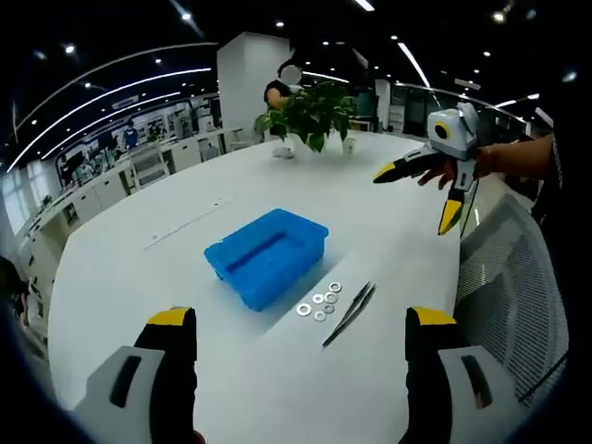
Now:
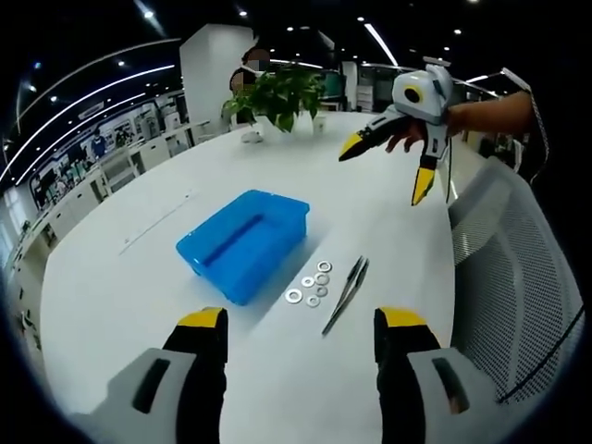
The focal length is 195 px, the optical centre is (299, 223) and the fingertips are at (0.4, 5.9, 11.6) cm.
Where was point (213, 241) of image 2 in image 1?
[238, 251]
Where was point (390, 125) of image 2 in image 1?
[425, 159]
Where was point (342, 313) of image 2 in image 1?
[344, 329]
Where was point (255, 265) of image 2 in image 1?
[275, 278]
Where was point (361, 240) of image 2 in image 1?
[375, 266]
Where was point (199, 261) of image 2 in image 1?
[223, 266]
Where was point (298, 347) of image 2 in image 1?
[300, 354]
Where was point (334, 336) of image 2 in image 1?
[334, 349]
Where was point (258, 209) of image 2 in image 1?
[282, 227]
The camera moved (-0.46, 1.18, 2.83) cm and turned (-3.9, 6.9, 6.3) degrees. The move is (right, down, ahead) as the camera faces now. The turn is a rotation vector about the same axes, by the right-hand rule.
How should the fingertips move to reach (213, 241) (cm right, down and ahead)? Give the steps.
Same point in image 1: (238, 251)
Lens distortion: small
With the camera's turn undone = (238, 251) rotated by (3.9, -6.9, -6.3) degrees = (215, 247)
Disparity in y = 247 - 241 = 6 px, too small to triangulate
Depth ~ 27.9 cm
Right of the camera ~ -13.2 cm
Down from the camera ~ 2.9 cm
From the fingertips = (right, down, depth) - fingertips = (-13.2, 2.9, 27.9) - (0.4, 5.9, 11.6) = (-13.6, -3.0, 16.3) cm
Between the fingers? no
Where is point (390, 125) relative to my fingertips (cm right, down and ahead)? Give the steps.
Same point in image 1: (425, 159)
Lens distortion: too large to triangulate
Depth ~ 23.0 cm
Right of the camera ~ 13.0 cm
Down from the camera ~ -13.9 cm
From the fingertips = (right, down, depth) - fingertips = (13.0, -13.9, 23.0) - (0.4, 5.9, 11.6) = (12.6, -19.8, 11.4) cm
Between the fingers? no
